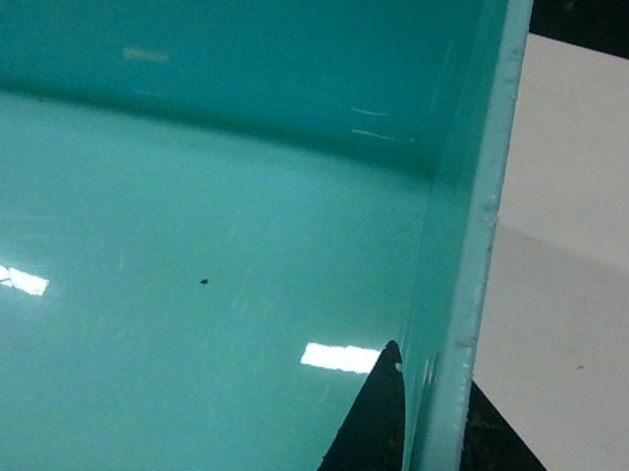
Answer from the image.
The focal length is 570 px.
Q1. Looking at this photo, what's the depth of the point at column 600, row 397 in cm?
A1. 17.5

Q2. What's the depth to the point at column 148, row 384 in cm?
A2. 17.1

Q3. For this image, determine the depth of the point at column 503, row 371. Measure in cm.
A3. 17.9

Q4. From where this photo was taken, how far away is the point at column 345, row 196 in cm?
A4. 19.2

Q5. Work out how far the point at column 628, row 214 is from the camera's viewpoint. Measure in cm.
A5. 20.6

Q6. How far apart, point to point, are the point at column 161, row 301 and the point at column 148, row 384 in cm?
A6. 2.5

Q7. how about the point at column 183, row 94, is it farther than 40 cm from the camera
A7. No.

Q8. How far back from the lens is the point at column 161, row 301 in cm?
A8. 18.1

